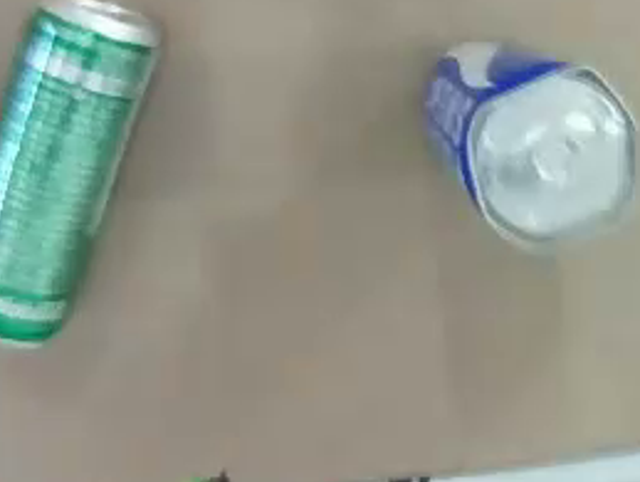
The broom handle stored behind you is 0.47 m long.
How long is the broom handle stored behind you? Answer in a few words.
0.47 m long
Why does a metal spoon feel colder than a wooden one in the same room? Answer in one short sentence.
Metal conducts heat away from your hand faster than wood does.
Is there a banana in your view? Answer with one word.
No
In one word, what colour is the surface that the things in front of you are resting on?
Brown
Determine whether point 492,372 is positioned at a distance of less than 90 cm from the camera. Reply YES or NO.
YES
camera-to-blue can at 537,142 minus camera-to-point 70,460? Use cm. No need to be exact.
-16
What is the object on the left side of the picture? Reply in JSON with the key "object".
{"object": "green can"}
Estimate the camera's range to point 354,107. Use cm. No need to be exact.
38
